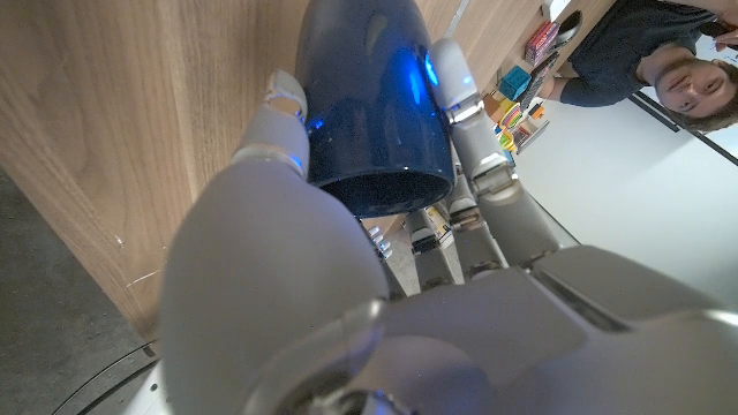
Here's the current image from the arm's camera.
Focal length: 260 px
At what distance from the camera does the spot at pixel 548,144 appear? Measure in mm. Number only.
2051
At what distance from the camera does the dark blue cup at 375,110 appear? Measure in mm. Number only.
102
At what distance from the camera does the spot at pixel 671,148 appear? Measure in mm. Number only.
1575
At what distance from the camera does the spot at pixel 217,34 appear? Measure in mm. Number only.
201
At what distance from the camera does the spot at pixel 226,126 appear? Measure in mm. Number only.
261
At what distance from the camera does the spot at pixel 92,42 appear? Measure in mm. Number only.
163
